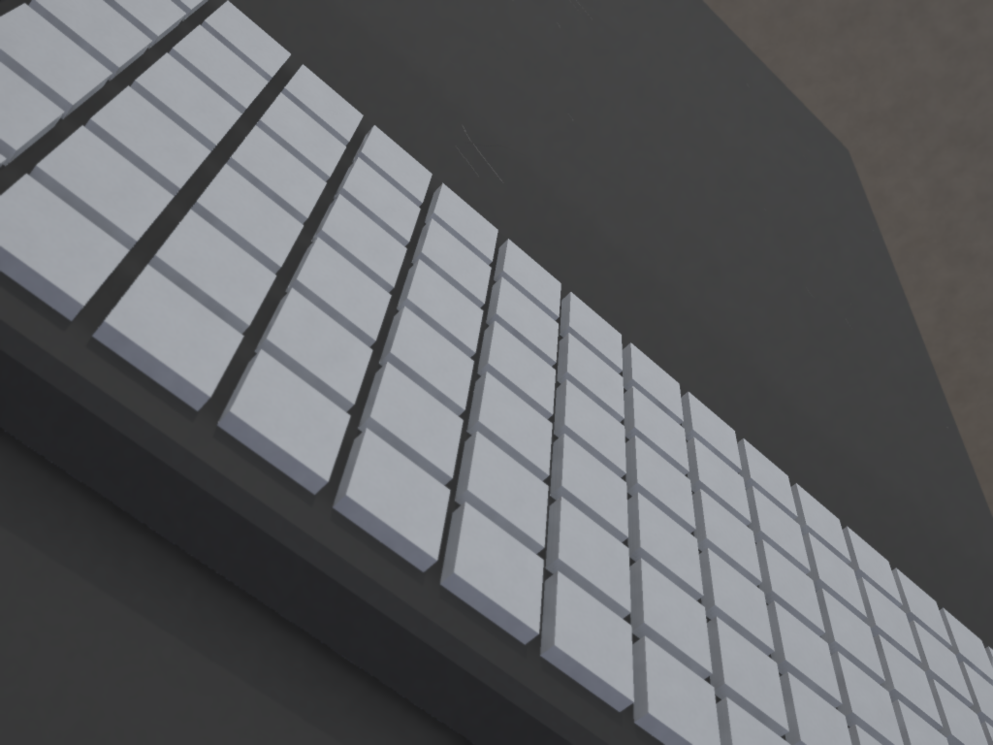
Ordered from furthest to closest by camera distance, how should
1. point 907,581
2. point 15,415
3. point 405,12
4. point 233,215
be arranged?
point 405,12
point 907,581
point 233,215
point 15,415

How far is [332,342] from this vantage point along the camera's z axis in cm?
17.5

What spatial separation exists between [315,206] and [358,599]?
0.084 metres

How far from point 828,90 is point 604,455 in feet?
9.225

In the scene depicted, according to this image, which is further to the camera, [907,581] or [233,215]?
[907,581]

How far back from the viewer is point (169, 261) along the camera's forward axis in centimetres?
15.9

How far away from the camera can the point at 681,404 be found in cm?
26.1

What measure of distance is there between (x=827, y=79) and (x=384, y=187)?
2.791m

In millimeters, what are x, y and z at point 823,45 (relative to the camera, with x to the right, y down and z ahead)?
(787, -787, 2752)

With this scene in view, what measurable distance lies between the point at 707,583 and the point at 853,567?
0.077 meters

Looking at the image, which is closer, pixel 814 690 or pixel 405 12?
pixel 814 690

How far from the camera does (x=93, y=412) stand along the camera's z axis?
0.137 metres

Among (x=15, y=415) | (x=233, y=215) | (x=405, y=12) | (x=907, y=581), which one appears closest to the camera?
(x=15, y=415)

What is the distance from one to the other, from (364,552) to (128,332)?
1.64 inches

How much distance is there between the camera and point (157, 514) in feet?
0.474

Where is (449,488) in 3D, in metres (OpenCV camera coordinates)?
(-0.007, 0.018, 0.177)

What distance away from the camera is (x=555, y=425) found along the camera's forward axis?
0.708ft

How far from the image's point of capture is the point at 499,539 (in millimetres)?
172

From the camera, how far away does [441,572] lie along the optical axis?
161 millimetres

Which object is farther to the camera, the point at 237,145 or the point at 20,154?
the point at 237,145

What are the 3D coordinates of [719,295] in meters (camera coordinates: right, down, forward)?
(0.079, -0.027, 0.408)

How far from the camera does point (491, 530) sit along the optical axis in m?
0.172

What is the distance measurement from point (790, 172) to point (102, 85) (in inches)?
22.57
